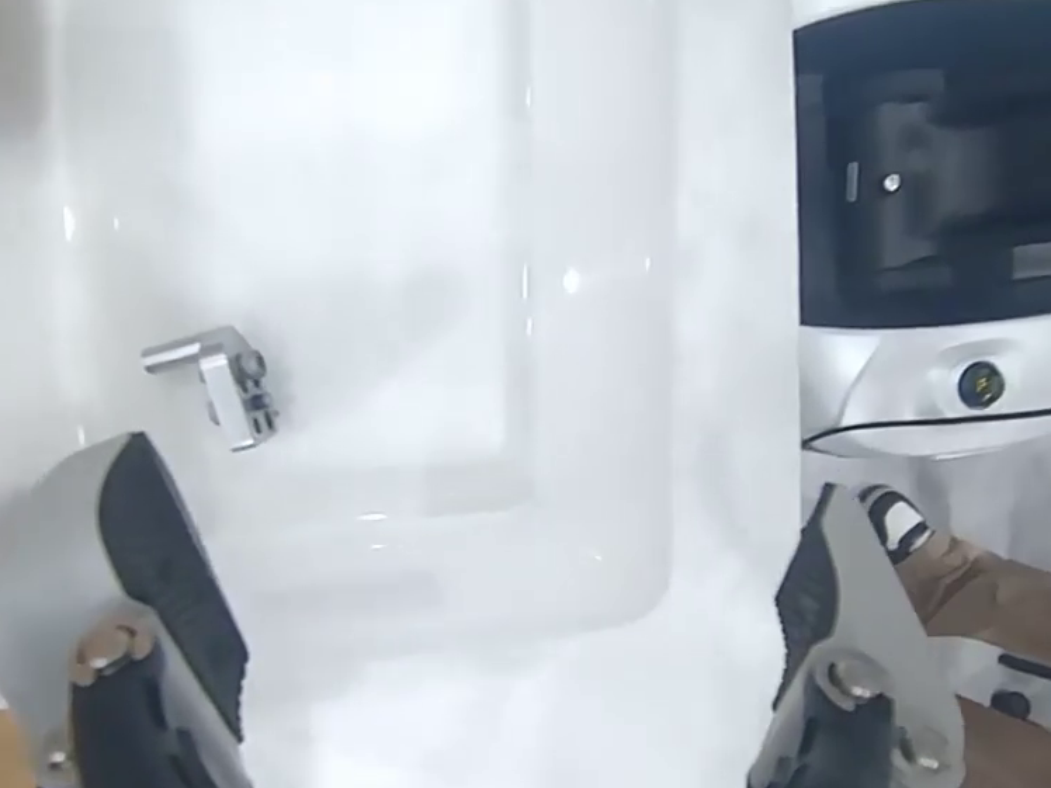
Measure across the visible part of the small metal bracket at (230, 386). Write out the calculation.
Real size ~ 4.5 cm
Edges: (180, 340), (275, 427)
Apparent size = sqrt((275 - 180)**2 + (427 - 340)**2) = 129 px
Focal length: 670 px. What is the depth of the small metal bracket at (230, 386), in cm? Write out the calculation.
Distance from the camera = focal length * real size / apparent size = 670 * 4.5 / 129 = 23.4 cm
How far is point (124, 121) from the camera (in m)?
0.232
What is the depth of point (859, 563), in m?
0.100
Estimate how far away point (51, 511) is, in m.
0.097
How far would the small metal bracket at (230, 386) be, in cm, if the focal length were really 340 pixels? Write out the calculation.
Distance from the camera = focal length * real size / apparent size = 340 * 4.5 / 129 = 11.9 cm
